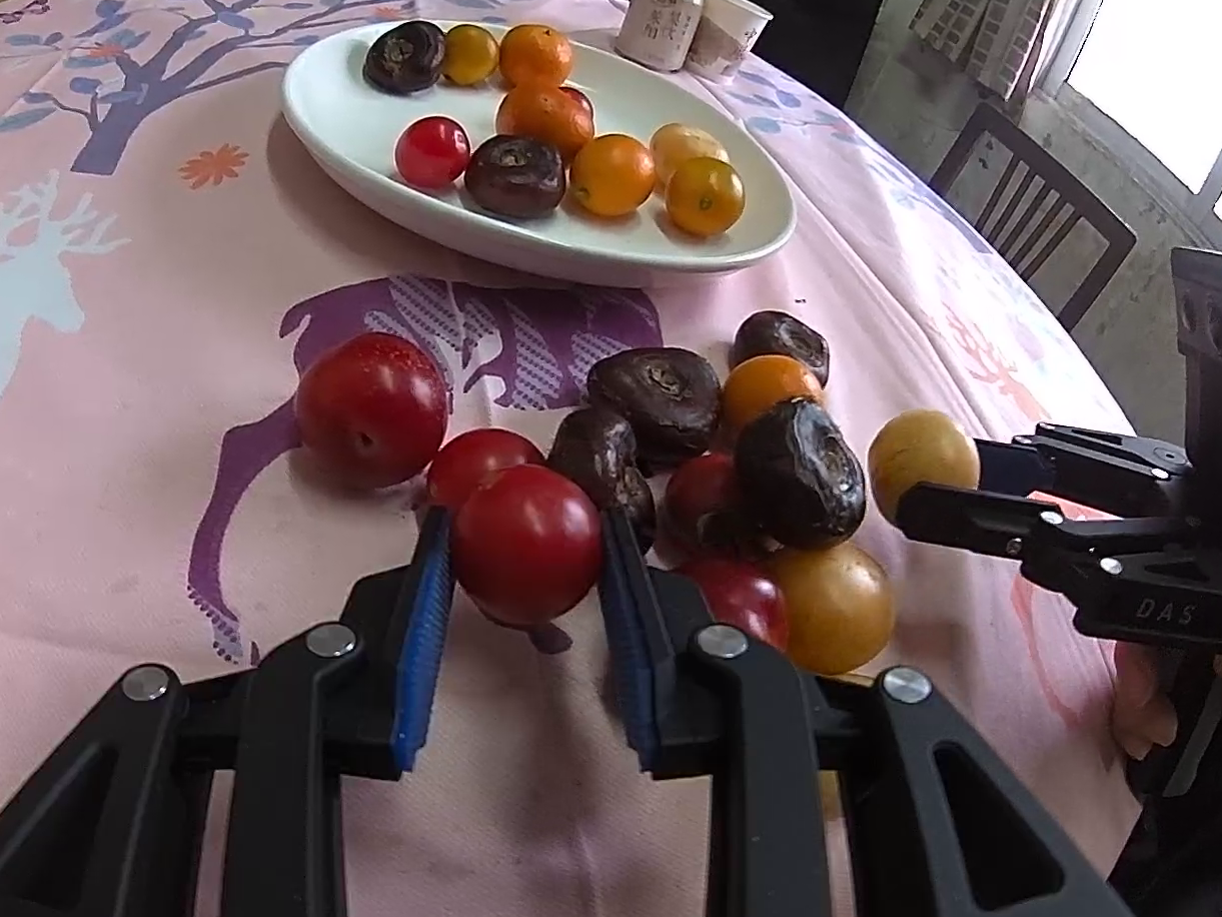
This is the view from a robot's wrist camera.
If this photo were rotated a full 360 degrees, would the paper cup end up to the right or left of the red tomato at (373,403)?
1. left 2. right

2

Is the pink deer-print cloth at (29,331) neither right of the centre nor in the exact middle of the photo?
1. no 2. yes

2

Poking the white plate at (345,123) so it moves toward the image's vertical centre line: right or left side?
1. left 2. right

1

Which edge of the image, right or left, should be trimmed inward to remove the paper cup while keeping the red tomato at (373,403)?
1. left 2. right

2

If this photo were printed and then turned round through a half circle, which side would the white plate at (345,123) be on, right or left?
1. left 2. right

2

